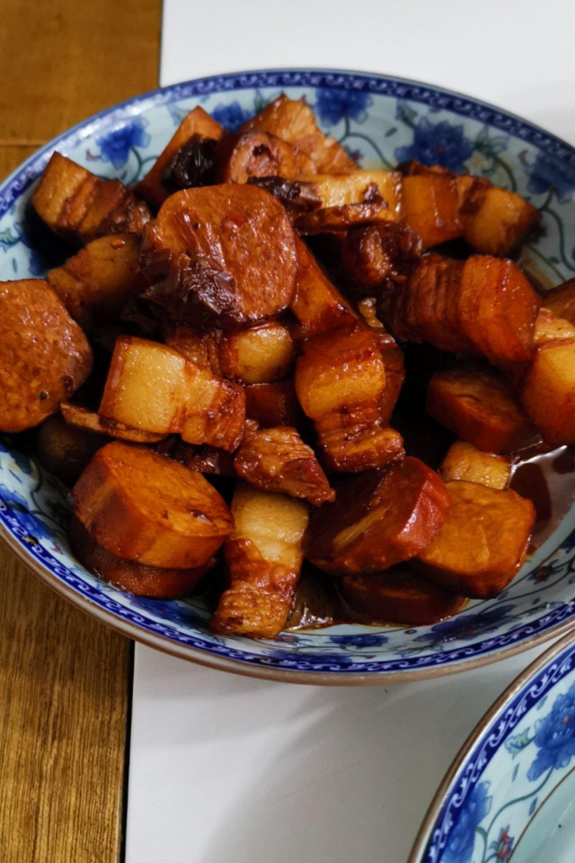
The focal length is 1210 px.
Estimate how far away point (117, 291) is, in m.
0.34
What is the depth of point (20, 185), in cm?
36.0
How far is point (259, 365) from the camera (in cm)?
33.0
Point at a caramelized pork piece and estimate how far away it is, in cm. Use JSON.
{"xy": [464, 308], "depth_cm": 32.6}
